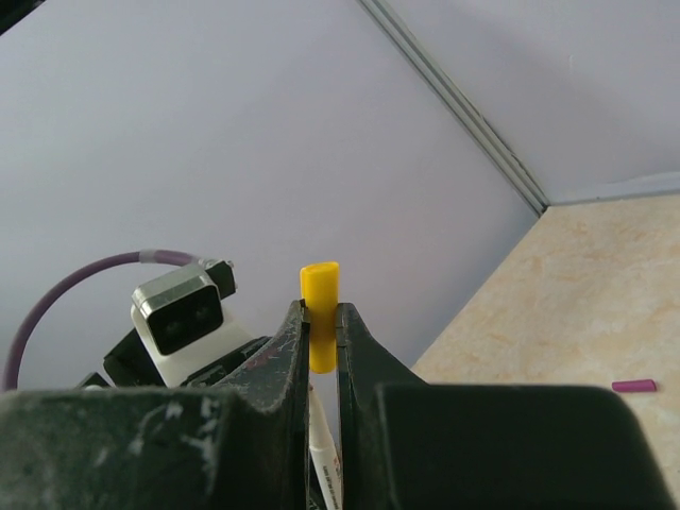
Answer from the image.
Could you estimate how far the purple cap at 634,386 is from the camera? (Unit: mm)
Roughly 445 millimeters.
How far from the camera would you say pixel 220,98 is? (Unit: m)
It's 0.773 meters away.
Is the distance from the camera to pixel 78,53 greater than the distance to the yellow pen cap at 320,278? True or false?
true
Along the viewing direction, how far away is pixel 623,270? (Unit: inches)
Somewhere near 23.3 inches.
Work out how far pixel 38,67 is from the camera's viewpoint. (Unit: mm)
Estimated at 697 millimeters.
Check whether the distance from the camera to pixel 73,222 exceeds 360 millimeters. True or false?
true
